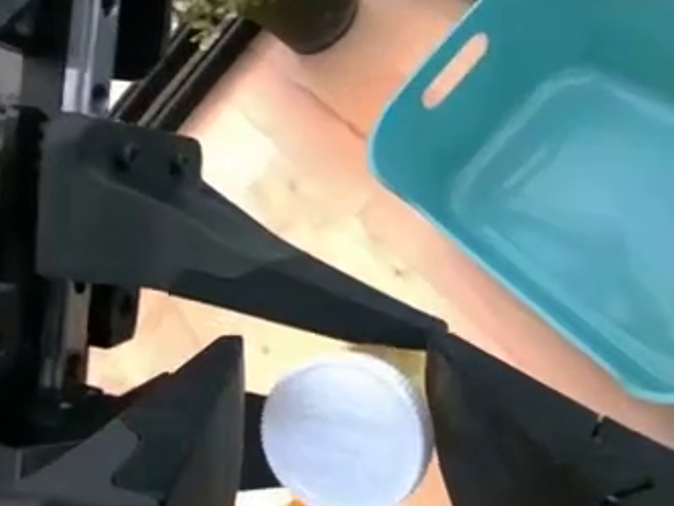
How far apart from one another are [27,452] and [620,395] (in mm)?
276

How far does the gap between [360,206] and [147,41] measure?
0.281 meters

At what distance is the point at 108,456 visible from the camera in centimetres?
6.3

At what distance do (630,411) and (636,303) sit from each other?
5.1 cm

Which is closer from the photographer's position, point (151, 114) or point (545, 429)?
point (545, 429)

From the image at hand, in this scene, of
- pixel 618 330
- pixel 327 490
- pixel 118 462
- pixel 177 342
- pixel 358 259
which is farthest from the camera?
pixel 177 342

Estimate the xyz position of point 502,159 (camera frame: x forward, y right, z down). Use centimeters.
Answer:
(38.8, 9.4, -5.4)

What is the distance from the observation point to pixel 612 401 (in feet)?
1.052

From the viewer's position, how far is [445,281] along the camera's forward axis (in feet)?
1.260

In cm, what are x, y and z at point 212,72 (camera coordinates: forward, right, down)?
(54.6, -10.7, -15.3)

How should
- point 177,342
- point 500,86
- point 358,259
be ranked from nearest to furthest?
point 500,86
point 358,259
point 177,342

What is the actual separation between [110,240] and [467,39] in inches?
10.90

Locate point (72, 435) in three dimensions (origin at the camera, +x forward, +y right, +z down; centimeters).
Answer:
(13.0, -5.5, 3.8)

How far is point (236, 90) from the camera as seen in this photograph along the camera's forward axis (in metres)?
0.537

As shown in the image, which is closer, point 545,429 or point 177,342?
point 545,429

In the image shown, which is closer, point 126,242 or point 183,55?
point 126,242

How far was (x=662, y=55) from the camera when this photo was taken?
328 millimetres

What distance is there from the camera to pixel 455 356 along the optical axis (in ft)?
0.319

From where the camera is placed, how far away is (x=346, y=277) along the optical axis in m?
0.132

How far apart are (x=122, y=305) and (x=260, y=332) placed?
0.268 m

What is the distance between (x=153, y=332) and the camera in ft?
1.591

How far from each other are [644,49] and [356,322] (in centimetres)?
28.2

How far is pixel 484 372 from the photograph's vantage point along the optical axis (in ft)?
0.297
